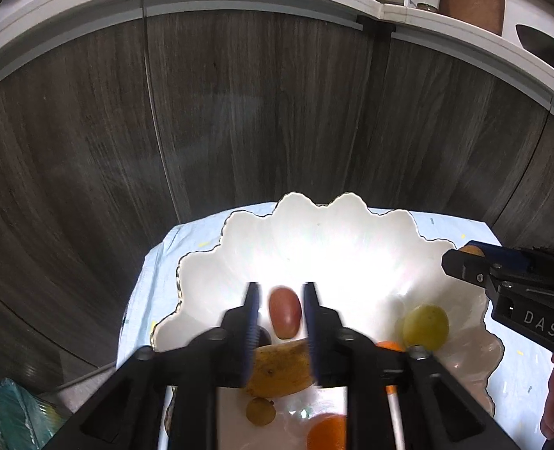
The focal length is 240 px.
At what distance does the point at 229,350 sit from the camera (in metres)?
0.071

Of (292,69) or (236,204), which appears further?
(236,204)

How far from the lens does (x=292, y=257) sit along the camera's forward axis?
0.235m

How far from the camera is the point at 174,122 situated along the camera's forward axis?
0.271m

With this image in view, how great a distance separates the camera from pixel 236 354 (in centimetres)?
6.9

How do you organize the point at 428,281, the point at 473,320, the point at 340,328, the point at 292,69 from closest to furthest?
the point at 340,328 < the point at 473,320 < the point at 428,281 < the point at 292,69

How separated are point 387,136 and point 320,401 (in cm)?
51.2

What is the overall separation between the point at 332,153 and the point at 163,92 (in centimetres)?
39.7

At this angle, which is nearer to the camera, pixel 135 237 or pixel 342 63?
pixel 135 237

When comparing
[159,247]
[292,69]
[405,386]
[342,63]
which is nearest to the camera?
[405,386]

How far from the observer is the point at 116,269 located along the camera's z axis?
334mm

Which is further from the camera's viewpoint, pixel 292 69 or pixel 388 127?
pixel 388 127

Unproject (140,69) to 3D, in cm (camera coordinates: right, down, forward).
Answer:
(-15.6, -17.8, 19.8)

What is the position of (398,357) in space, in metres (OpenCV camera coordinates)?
(0.041, 0.045, 0.065)

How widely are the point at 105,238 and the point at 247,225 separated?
245 mm

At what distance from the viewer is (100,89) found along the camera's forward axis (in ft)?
0.588

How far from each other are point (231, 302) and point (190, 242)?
108mm

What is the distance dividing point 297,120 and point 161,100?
243 millimetres

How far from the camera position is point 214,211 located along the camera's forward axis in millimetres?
409

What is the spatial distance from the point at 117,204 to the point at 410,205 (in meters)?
0.575

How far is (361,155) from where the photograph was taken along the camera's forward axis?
21.80 inches

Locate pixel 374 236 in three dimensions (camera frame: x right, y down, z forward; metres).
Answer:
(0.104, 0.012, 0.240)

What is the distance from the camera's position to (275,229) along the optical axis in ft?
0.747
